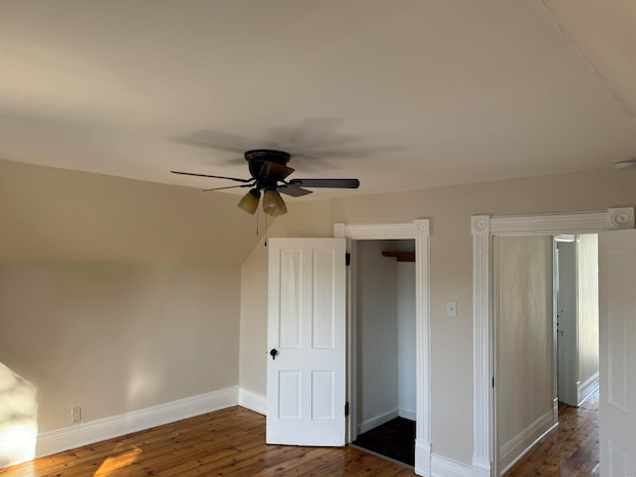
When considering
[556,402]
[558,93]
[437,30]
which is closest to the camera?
[437,30]

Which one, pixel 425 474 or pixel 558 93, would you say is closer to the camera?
pixel 558 93

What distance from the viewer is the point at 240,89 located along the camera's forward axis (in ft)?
5.31

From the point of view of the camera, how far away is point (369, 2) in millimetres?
1047

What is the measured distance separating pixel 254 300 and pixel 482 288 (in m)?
2.87

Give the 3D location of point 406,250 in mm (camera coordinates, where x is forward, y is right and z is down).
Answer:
(5144, 1054, 141)

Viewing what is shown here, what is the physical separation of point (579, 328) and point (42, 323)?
6229mm

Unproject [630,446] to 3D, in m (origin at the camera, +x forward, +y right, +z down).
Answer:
(2.51, 1.82, 1.21)

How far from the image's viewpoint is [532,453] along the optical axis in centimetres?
425

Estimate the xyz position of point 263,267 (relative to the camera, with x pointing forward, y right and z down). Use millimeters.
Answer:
(5251, -666, 358)

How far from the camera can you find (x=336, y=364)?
4.33m

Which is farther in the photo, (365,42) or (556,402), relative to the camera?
(556,402)

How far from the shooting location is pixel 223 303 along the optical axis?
5.36 meters

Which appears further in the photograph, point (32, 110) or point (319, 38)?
point (32, 110)

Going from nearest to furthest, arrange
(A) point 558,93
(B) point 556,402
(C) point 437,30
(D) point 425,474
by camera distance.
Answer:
(C) point 437,30
(A) point 558,93
(D) point 425,474
(B) point 556,402

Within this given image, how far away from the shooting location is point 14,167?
3.08 meters

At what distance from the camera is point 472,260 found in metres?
3.51

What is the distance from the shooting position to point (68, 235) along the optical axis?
12.6 ft

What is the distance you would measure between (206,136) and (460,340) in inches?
102

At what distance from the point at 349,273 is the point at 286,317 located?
796mm

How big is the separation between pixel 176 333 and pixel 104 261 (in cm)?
117

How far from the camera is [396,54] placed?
132 centimetres

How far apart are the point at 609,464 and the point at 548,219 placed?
1.62 meters
